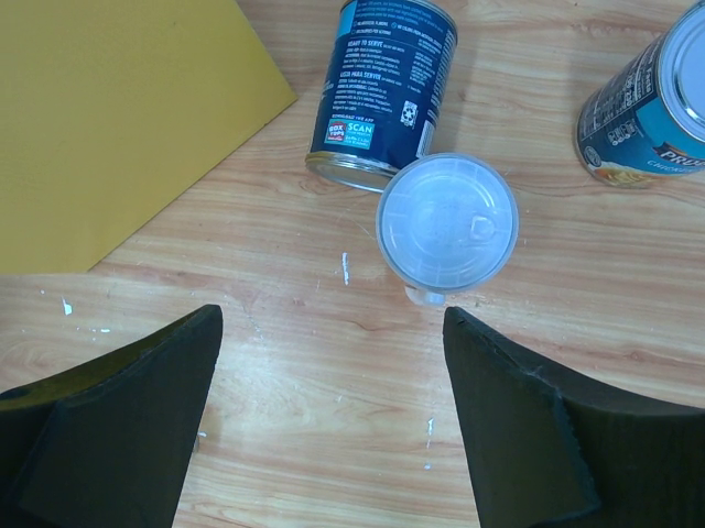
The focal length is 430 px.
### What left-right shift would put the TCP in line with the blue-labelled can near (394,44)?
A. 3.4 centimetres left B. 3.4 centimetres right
B.

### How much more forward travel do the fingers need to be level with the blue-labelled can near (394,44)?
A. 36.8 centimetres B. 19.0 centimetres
B.

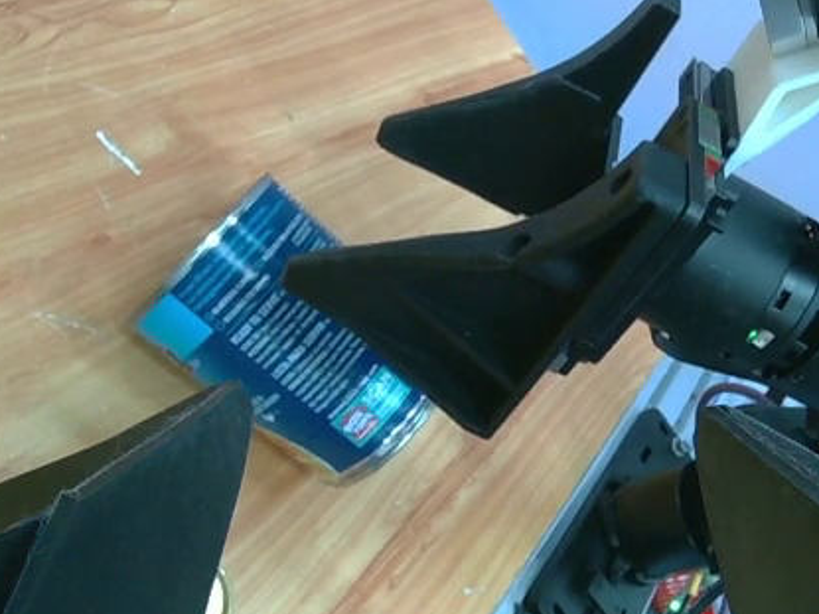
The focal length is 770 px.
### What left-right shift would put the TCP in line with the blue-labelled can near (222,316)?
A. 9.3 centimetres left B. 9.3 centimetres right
A.

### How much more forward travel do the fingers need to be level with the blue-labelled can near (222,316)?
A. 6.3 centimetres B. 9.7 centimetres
B.

